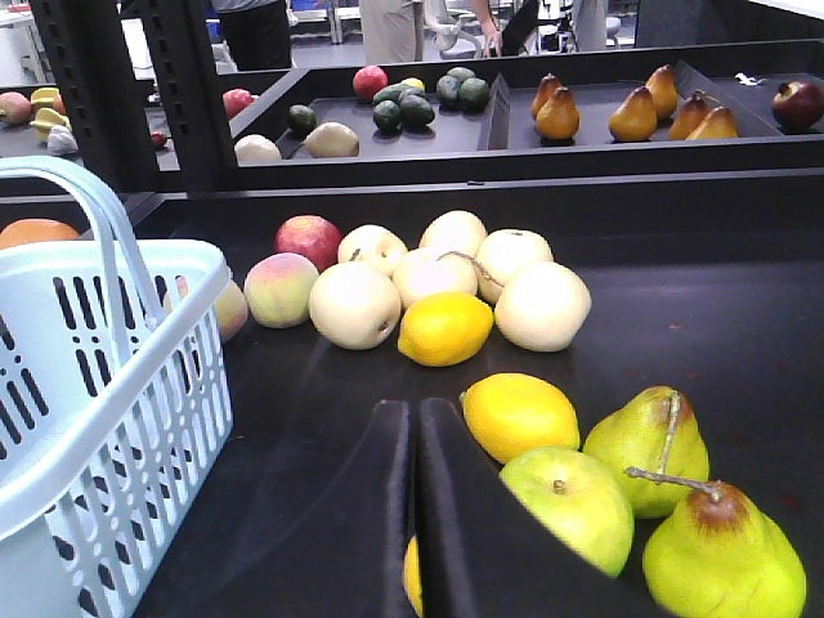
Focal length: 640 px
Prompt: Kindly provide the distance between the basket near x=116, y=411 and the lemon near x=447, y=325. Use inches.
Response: As the crow flies, the basket near x=116, y=411 to the lemon near x=447, y=325 is 11 inches.

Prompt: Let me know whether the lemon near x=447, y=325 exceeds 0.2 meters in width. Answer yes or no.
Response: no

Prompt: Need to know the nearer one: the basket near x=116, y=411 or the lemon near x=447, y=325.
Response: From the camera's viewpoint, the closer of the basket near x=116, y=411 and the lemon near x=447, y=325 is the basket.

